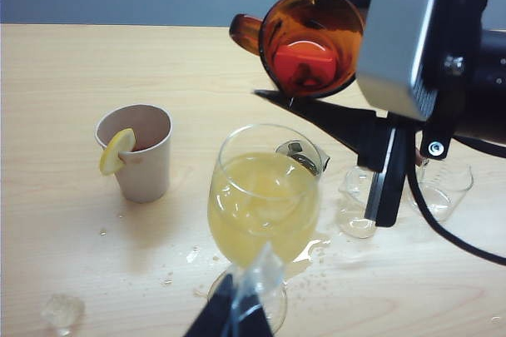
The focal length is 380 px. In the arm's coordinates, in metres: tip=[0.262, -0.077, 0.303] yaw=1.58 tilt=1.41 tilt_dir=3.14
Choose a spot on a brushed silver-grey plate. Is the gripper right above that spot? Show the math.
Brushed silver-grey plate: at (407, 22)
Spot straight below the gripper: below the image
Error right in the image ≈ 0.048 m
Error up in the image ≈ 0.068 m
Image right, in the arm's axes = (cos(yaw), sin(yaw)) = (cos(1.58), sin(1.58)) = (-0.009, 1.000)
Image up, in the arm's axes = (-sin(yaw), cos(yaw)) = (-1.000, -0.009)
Move = error right × image right + error up × image up = 0.048 × (-0.009, 1.000) + 0.068 × (-1.000, -0.009) = (-0.068, 0.047) m
Target = tip + move = (0.262, -0.077) + (-0.068, 0.047) = (0.194, -0.030) m
Distance to move = √((-0.068)² + 0.047²) = 0.083 m
Lined up (within 0.02 m)? 0.083 ≥ 0.02, so no
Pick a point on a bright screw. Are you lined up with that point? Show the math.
Bright screw: at (435, 149)
Spot straight below the gripper: below the image
Error right in the image ≈ 0.098 m
Error up in the image ≈ 0.106 m
Image right, in the arm's axes = (cos(yaw), sin(yaw)) = (cos(1.58), sin(1.58)) = (-0.009, 1.000)
Image up, in the arm's axes = (-sin(yaw), cos(yaw)) = (-1.000, -0.009)
Move = error right × image right + error up × image up = 0.098 × (-0.009, 1.000) + 0.106 × (-1.000, -0.009) = (-0.107, 0.097) m
Target = tip + move = (0.262, -0.077) + (-0.107, 0.097) = (0.155, 0.020) m
Distance to move = √((-0.107)² + 0.097²) = 0.144 m
Lined up (within 0.02 m)? 0.144 ≥ 0.02, so no
